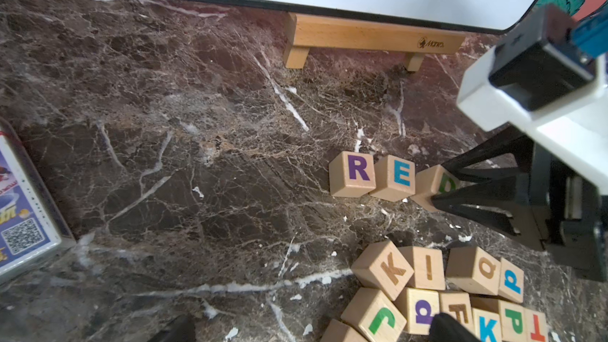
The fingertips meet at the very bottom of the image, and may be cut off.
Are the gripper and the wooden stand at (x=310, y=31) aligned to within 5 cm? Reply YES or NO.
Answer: NO
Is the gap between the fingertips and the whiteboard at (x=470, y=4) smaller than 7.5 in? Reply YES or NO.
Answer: NO
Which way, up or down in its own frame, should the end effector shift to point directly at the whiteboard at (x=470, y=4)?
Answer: up
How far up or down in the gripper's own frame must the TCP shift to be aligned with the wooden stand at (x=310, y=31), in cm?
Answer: 10.5 cm up
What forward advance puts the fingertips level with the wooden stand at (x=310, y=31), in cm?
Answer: 15.9 cm
